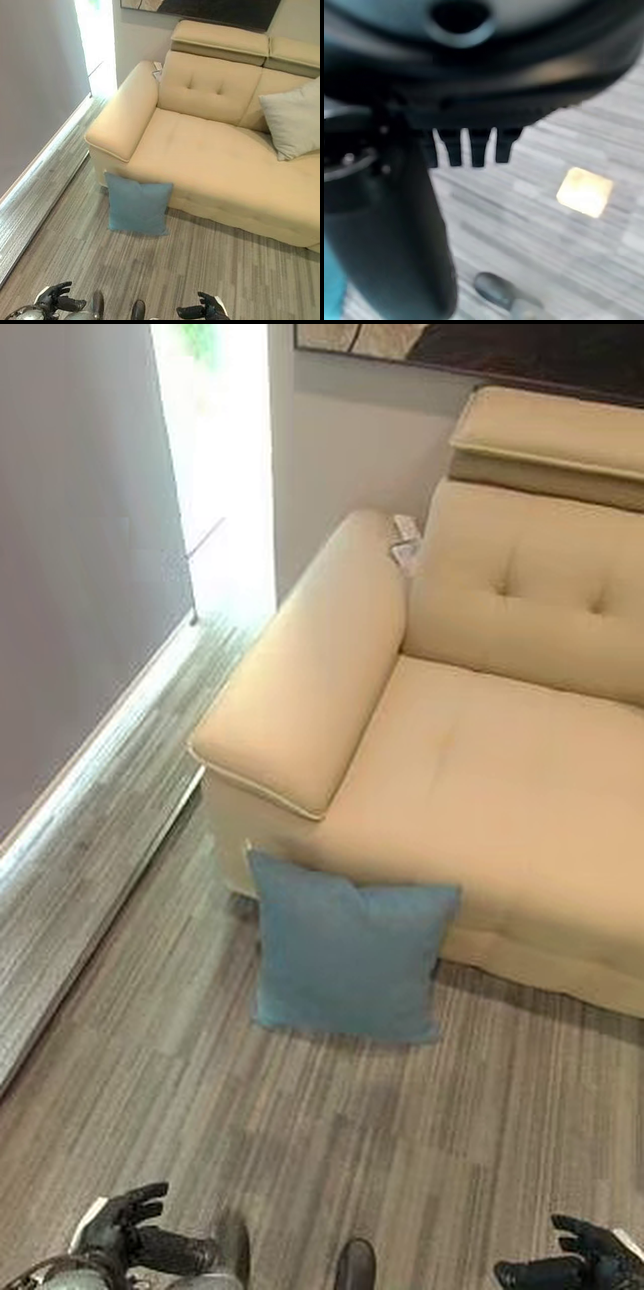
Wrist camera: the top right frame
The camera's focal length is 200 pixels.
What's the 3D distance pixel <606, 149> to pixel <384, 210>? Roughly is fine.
roughly 0.66 m

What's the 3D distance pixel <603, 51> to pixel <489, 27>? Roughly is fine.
roughly 0.03 m

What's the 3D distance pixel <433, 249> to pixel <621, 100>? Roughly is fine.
roughly 0.73 m

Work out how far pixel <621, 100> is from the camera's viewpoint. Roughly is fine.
0.63 m.

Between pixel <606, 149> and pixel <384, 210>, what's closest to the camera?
Pixel <384, 210> is closest.

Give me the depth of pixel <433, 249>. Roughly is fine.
Around 0.08 m.

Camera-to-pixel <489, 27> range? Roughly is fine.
Its depth is about 0.04 m.

